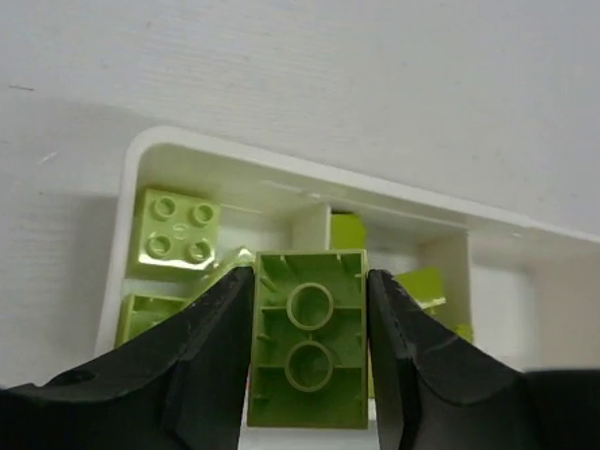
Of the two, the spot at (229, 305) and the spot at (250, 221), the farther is the spot at (250, 221).
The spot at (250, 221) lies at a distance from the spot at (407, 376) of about 18 centimetres.
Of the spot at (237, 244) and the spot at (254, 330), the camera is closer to the spot at (254, 330).
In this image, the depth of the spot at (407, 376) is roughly 8 centimetres.
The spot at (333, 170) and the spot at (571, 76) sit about 32 centimetres from each other.
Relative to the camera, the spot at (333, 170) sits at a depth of 22 centimetres.
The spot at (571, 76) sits 43 centimetres from the camera.
